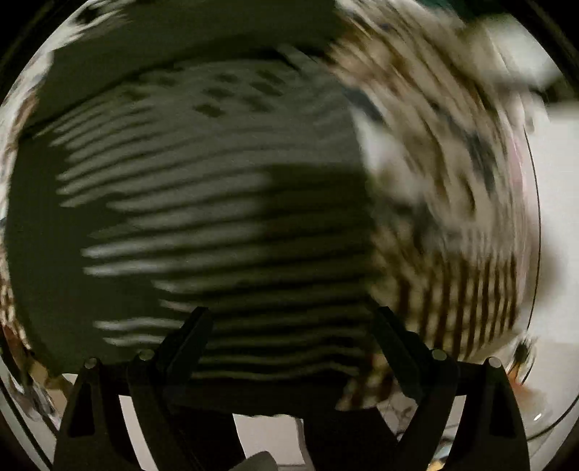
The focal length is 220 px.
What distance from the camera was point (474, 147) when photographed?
183 millimetres

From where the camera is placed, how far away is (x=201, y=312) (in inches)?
4.00

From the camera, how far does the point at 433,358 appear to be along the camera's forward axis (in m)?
0.066

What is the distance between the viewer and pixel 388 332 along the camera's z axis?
0.306ft

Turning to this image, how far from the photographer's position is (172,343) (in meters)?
0.078

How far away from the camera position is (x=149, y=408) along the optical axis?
0.043 m

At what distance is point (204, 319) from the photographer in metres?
0.102
